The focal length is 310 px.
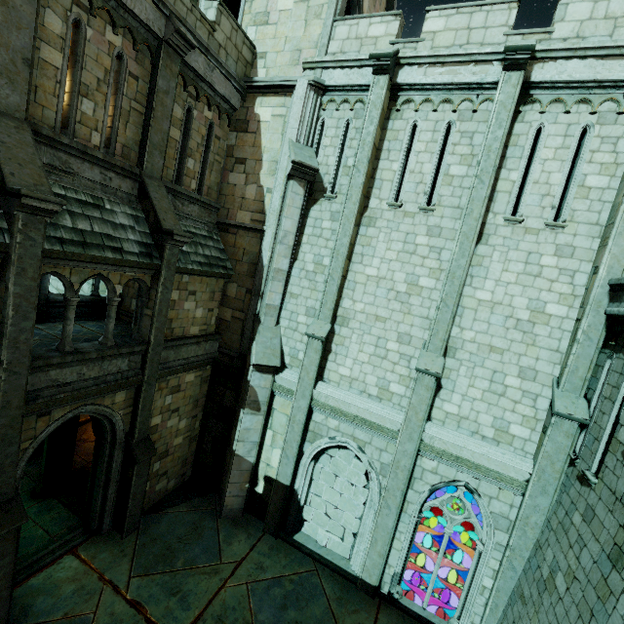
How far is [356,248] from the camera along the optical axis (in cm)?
999

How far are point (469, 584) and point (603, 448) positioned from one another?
5520mm

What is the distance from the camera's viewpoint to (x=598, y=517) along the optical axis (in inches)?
232

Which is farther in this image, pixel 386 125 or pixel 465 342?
pixel 386 125

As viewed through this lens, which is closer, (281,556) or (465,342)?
(465,342)

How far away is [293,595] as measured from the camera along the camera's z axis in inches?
350

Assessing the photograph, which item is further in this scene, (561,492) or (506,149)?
(506,149)

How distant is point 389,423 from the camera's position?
911 cm

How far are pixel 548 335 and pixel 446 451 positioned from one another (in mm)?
4034

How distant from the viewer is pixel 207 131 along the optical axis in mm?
10445

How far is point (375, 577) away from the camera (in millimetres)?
9250

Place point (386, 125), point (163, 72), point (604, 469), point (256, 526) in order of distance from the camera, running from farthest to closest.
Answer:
1. point (256, 526)
2. point (386, 125)
3. point (163, 72)
4. point (604, 469)

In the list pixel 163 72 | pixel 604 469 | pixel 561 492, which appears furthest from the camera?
pixel 163 72

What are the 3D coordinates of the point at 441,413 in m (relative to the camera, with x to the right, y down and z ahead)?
(3.66, 2.89, 8.84)

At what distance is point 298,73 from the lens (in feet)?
34.4

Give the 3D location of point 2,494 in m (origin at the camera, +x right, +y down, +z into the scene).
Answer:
(-6.33, 3.74, 6.38)

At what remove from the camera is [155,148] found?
872 centimetres

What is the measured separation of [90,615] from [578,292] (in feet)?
46.5

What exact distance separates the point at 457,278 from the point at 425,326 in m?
1.61

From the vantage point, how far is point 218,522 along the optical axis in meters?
10.7

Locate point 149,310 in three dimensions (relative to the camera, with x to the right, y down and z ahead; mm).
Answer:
(-4545, -41, 8734)

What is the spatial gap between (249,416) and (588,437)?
9.03 meters

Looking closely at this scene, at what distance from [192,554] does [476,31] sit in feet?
55.5
